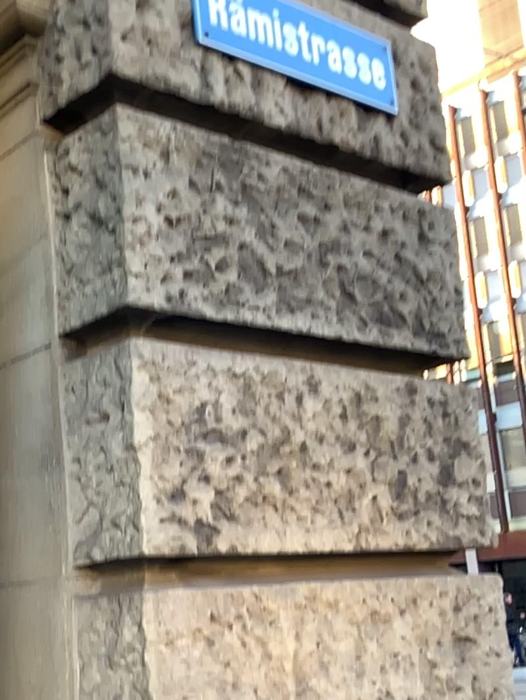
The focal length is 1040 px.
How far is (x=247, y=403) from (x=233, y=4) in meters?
0.97

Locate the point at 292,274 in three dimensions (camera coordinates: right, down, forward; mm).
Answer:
(67, -175, 2449)

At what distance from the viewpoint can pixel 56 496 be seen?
2162mm

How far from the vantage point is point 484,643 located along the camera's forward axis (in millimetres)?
2644

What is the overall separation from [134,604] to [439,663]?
880 mm

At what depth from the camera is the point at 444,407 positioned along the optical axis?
2.73 meters

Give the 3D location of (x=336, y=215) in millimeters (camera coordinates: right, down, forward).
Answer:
(180, -331, 2615)

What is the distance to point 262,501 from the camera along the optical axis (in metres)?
2.23

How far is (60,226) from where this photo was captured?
2287mm

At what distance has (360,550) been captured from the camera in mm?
2439

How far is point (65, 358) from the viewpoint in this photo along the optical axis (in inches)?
88.0

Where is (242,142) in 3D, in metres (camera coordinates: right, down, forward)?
(-0.05, -0.49, 2.46)

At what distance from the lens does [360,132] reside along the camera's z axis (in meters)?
2.74

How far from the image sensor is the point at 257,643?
2.12m
